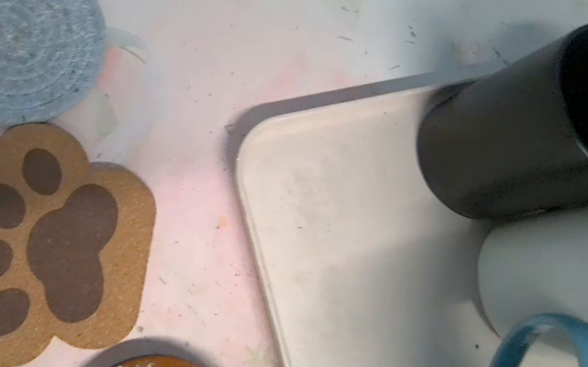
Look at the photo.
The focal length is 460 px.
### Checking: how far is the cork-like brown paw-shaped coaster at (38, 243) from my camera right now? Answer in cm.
About 21.7 centimeters from the camera.

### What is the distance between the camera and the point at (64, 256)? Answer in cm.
The point at (64, 256) sits about 22.2 centimeters away.

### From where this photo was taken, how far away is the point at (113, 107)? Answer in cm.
25.3 centimeters, roughly.

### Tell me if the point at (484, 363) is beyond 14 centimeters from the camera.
Yep.

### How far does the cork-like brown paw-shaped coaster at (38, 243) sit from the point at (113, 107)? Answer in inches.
Around 3.3 inches.

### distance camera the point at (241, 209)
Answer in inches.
10.8 inches or so.

